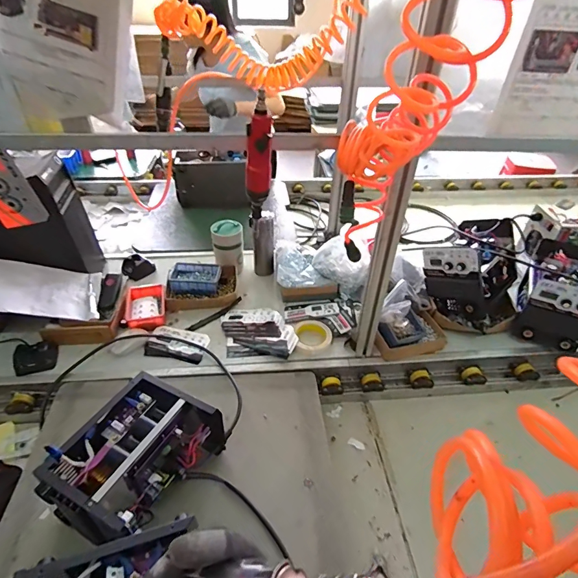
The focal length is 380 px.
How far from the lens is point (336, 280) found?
1.112 metres

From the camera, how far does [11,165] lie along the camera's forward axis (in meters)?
0.592

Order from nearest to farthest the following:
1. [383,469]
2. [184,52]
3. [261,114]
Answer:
[261,114]
[383,469]
[184,52]

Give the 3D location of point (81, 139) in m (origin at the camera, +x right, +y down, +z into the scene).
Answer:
(-0.318, -0.229, 0.584)

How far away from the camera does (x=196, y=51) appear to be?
5.386 feet

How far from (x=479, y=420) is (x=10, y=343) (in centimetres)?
116.9

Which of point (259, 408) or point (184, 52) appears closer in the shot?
point (259, 408)

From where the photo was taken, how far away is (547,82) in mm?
594

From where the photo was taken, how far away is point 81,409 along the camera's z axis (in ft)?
2.755

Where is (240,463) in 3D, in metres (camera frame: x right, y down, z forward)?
(-0.100, 0.358, 0.782)

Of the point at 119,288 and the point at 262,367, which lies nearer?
the point at 262,367

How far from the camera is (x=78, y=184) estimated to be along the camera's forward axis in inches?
66.17

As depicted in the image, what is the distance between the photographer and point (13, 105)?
21.58 inches

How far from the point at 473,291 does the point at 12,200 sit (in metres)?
1.017

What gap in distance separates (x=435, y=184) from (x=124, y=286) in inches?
60.63

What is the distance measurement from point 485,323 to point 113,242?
130.4 centimetres

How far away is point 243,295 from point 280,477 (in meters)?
0.535

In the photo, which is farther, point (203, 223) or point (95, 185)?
point (95, 185)

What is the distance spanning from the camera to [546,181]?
195.4cm

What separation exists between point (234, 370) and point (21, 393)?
1.593 feet

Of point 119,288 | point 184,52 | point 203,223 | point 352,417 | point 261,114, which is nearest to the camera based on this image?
point 261,114

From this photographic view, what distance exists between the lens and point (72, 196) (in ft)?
3.417

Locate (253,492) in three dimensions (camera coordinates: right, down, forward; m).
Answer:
(-0.069, 0.395, 0.742)
